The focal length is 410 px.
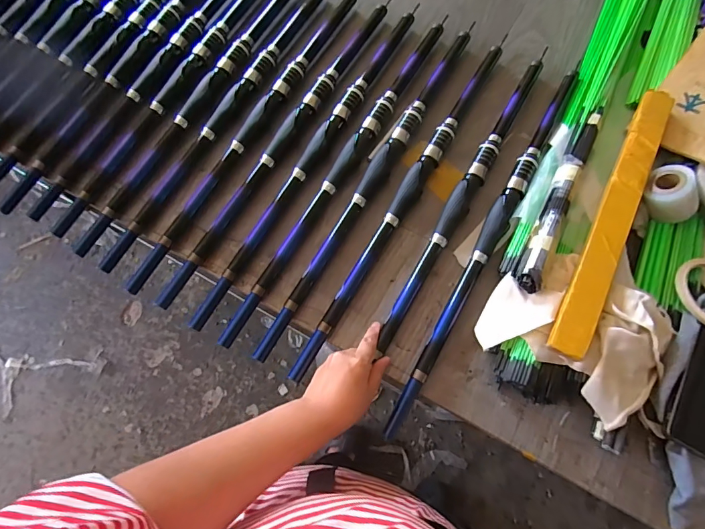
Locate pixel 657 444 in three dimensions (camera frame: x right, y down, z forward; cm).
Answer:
(34.0, 20.1, 45.9)

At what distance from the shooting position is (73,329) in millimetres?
1373

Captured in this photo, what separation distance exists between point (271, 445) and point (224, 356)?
99.8cm

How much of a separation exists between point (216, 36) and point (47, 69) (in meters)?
0.275

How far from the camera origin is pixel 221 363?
1.316 metres

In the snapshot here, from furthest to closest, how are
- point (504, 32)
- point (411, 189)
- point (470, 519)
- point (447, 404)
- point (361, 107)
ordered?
point (470, 519) > point (504, 32) > point (361, 107) > point (411, 189) > point (447, 404)

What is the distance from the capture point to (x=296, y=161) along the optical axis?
1.961 ft

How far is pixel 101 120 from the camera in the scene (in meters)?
0.633

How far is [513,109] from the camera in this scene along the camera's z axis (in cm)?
60.4

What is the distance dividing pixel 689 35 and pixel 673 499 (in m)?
0.631

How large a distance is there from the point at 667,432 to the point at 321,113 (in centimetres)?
58.5

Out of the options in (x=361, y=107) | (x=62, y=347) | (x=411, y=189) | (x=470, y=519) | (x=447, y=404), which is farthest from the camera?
(x=62, y=347)

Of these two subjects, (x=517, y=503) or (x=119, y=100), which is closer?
(x=119, y=100)

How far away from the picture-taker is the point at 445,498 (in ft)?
3.704

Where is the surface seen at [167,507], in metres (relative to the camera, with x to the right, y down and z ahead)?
(-0.143, 0.187, 0.318)

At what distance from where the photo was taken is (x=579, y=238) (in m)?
0.514

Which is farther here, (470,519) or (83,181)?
(470,519)

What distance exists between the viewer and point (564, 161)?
53.6 cm

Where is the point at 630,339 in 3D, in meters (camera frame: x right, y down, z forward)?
(0.294, 0.079, 0.436)

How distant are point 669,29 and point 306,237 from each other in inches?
24.96

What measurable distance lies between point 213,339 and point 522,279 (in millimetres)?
1110

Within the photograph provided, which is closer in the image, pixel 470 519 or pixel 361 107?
pixel 361 107

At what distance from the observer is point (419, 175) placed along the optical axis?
568mm
